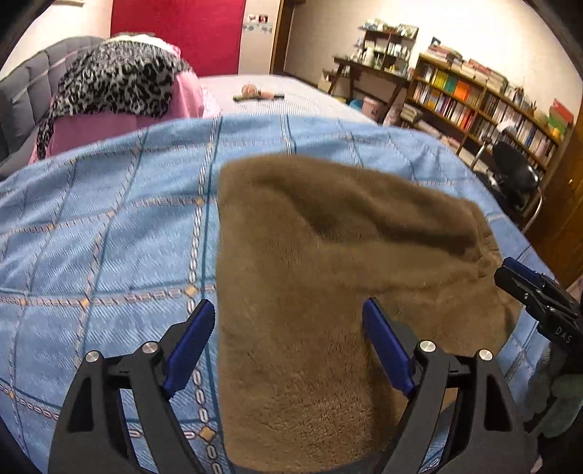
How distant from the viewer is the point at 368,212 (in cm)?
18.9

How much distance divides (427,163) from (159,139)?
1.987 ft

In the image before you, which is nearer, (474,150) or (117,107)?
(117,107)

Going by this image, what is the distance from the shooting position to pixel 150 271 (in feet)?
0.69

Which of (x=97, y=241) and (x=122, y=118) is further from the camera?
(x=122, y=118)

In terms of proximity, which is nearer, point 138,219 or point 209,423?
point 209,423

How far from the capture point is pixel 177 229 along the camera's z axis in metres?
0.25

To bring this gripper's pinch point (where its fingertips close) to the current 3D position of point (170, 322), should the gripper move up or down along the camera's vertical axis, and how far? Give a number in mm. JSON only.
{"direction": "down", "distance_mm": 41}

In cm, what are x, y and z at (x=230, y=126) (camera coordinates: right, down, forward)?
(-11.5, -22.3, 38.8)

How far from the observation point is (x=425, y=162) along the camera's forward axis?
47.3 cm

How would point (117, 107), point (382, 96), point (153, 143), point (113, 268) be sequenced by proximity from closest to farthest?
point (113, 268)
point (153, 143)
point (117, 107)
point (382, 96)

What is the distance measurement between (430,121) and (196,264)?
2573mm

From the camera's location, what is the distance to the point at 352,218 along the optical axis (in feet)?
0.61

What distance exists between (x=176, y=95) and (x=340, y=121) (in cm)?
56.8

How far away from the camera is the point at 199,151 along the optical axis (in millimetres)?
341

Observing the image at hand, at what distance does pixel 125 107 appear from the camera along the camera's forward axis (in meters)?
0.51

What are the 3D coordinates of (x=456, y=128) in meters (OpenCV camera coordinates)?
(1.599, -1.082, 1.529)

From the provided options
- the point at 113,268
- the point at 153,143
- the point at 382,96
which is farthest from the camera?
the point at 382,96

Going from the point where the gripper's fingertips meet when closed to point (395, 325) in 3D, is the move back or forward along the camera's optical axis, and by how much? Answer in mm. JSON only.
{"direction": "back", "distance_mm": 40}

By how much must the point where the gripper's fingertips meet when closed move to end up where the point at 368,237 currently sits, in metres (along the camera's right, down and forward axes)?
(0.067, -0.038, 0.054)

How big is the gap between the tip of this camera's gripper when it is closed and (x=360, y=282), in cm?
5.8

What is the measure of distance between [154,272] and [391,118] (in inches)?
107.92

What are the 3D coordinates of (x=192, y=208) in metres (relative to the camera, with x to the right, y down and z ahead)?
(-0.129, -0.043, 0.278)

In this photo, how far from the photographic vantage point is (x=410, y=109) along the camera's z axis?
185.1 cm

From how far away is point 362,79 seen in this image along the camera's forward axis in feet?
8.44

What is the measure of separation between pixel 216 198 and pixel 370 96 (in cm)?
319.1

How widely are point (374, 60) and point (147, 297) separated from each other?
10.548 feet
